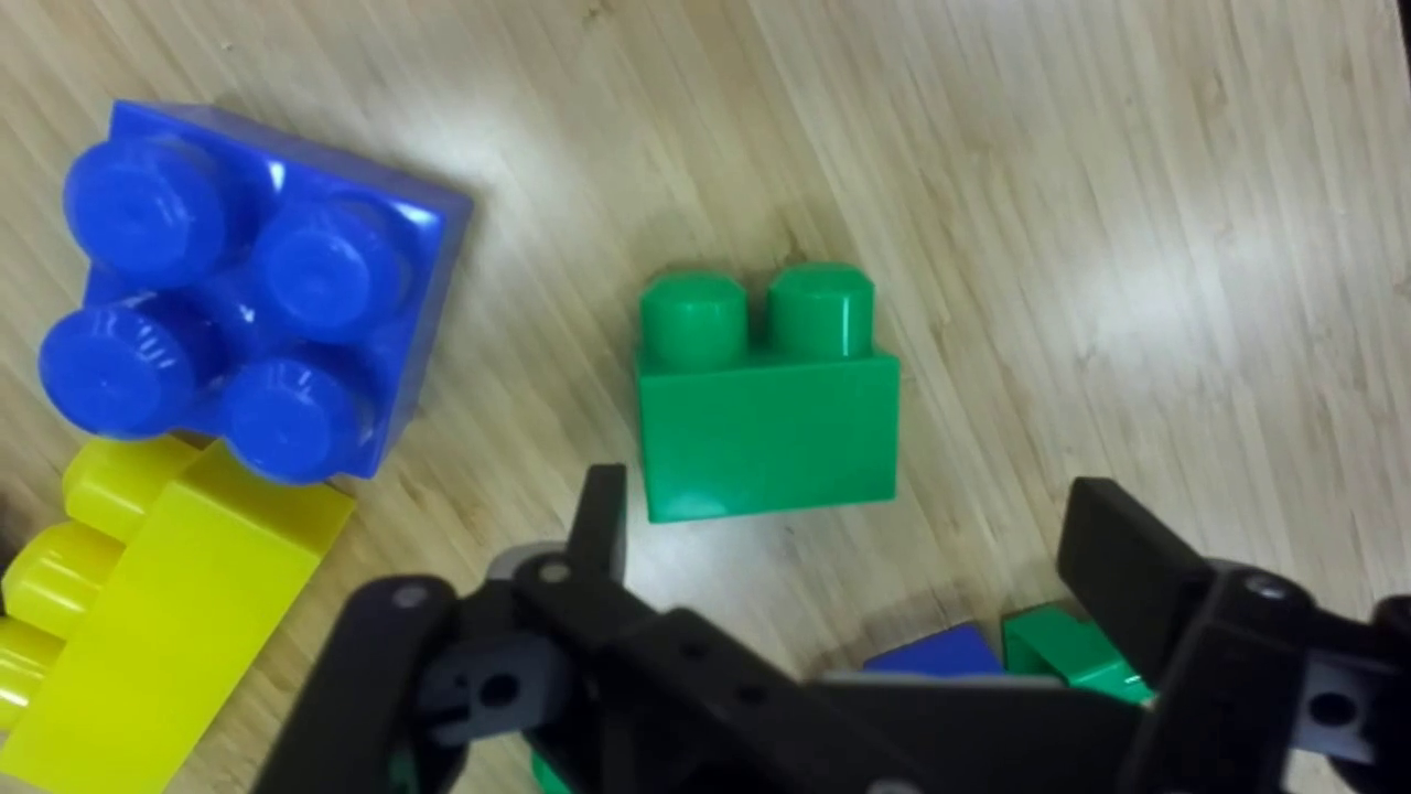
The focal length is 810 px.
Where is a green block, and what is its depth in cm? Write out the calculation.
Pixel: (772, 442)
Opposite edges: (637, 400), (899, 382)
Size in pixels = sqrt((899 - 637)^2 + (400 - 382)^2) = 263 px
True size ≈ 6.2 cm
Depth = focal length * true size / size in pixels = 810 * 6.2 / 263 = 19.1 cm
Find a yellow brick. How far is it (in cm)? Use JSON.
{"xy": [176, 629], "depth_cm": 19.0}
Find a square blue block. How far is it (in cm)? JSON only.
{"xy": [247, 286], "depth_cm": 15.8}
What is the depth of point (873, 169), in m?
0.21
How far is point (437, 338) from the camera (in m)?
0.21
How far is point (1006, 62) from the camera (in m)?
0.20
